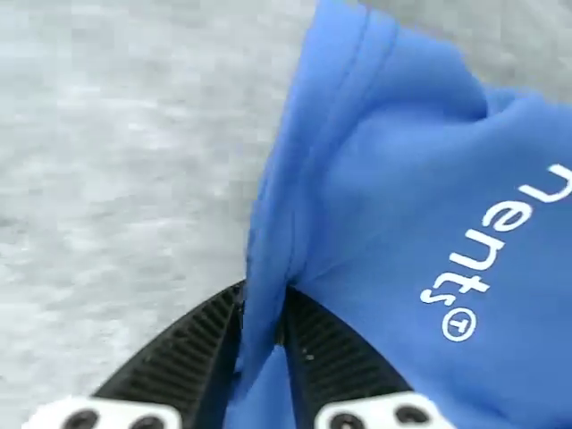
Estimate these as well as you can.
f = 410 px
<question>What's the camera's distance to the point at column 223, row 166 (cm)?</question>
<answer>12 cm</answer>
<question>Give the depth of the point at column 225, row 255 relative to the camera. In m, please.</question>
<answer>0.13 m</answer>
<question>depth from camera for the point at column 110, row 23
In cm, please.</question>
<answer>10 cm</answer>
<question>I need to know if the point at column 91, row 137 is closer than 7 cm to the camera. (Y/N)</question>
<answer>N</answer>
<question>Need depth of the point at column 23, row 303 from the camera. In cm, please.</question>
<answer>14 cm</answer>
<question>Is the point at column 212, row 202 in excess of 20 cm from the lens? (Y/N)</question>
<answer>N</answer>
